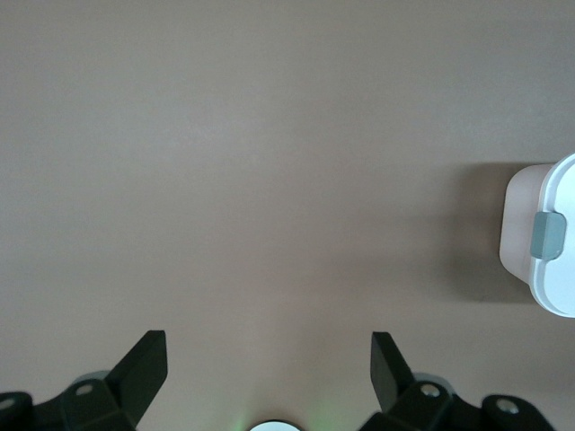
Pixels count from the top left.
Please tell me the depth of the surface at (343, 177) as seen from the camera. 62.5 centimeters.
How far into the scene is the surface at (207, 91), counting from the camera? 61.2 centimeters.
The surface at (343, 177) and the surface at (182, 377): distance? 50.9 centimeters.
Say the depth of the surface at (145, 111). 62.1 centimeters.
